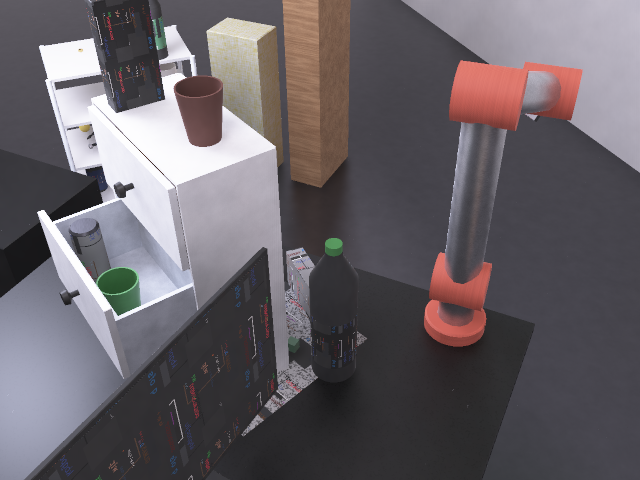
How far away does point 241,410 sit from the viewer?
1102mm

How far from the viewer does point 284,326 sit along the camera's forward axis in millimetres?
1285

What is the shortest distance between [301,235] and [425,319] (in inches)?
70.69

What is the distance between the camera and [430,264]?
301.0 centimetres

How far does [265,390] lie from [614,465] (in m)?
1.572

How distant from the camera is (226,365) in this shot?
1009mm

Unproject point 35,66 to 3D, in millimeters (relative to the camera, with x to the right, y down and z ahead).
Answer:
(-1920, -1171, 4636)

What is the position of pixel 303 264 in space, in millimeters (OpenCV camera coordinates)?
(-35, 52, 1455)

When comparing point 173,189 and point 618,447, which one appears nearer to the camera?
point 173,189

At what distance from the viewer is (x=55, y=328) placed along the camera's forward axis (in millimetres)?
1448

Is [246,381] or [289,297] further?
[289,297]

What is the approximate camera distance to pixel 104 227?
1306 millimetres

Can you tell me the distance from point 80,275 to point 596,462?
184.9 cm

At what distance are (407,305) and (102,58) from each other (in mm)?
795

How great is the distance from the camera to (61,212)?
2.442m

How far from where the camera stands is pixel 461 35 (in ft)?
15.791

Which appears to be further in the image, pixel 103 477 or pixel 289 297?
pixel 289 297
